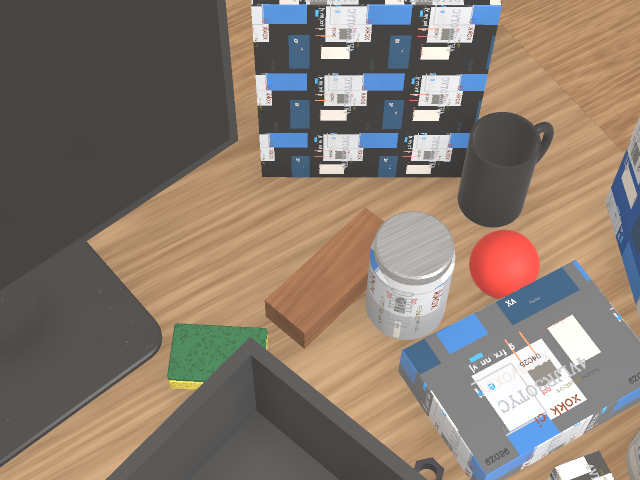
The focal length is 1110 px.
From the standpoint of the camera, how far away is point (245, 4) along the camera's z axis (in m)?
2.231

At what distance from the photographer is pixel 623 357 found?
998 millimetres

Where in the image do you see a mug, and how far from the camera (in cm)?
(494, 184), 106.2 cm

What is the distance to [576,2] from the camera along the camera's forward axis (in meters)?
2.241

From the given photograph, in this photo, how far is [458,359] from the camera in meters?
0.995

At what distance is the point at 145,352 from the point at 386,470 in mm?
281

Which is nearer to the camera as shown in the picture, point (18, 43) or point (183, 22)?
point (18, 43)

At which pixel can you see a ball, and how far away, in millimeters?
[503, 263], 1030 millimeters

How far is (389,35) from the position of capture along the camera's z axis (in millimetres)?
971

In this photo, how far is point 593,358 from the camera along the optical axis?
99.7 cm

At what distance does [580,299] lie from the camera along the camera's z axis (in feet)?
3.374

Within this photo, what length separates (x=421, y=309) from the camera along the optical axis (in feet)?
3.284

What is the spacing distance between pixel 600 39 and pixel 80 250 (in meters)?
1.409

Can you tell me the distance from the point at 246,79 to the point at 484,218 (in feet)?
3.602

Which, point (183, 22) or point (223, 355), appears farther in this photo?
point (223, 355)

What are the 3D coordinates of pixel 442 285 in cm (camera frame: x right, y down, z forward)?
(10.8, 4.0, 98.1)

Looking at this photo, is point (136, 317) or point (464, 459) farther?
point (136, 317)

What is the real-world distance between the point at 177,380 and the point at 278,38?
1.053 ft

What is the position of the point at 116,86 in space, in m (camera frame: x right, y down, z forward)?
(-0.159, -0.120, 0.867)
